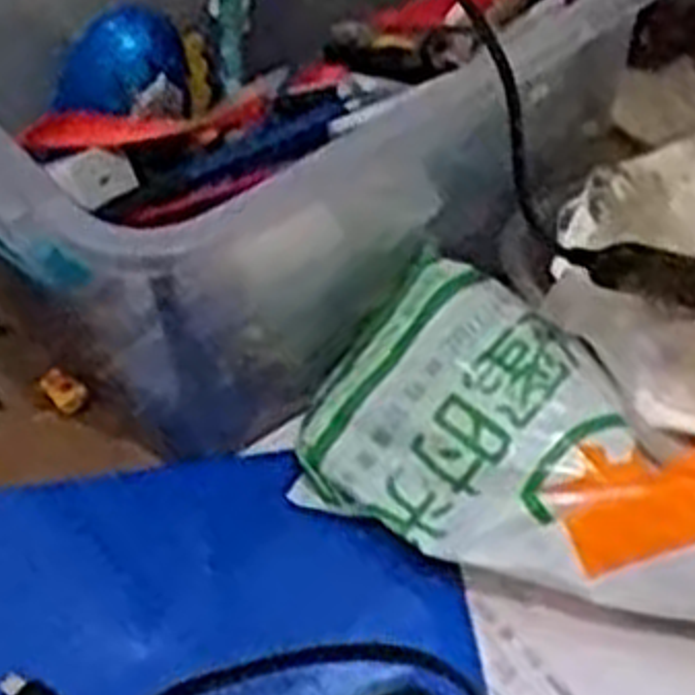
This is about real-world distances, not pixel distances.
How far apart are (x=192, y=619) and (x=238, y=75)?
0.255 meters

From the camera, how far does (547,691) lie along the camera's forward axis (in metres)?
0.562

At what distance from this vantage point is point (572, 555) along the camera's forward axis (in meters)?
0.552

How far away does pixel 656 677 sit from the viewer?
56.6 centimetres

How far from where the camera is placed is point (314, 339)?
2.051ft

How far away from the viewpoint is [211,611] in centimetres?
58.0

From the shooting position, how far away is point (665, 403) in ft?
1.914

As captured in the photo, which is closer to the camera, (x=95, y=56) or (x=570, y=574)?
(x=570, y=574)

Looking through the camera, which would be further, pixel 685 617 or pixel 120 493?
pixel 120 493

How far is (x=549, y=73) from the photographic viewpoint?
0.592 metres

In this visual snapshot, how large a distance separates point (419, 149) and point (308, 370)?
0.342 ft

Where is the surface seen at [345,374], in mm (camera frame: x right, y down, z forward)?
(-1, 10, 608)

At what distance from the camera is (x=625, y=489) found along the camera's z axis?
1.859 feet

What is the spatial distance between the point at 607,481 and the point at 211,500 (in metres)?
0.150

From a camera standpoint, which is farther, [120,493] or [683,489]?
[120,493]

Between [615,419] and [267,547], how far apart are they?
13.8 cm

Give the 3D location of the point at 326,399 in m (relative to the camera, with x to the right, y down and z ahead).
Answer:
(-0.008, 0.020, 0.611)

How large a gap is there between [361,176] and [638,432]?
0.454 ft

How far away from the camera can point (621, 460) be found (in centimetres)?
57.9

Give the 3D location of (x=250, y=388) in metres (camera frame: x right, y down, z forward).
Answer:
(-0.038, 0.016, 0.621)

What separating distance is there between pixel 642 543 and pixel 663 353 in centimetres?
7.6
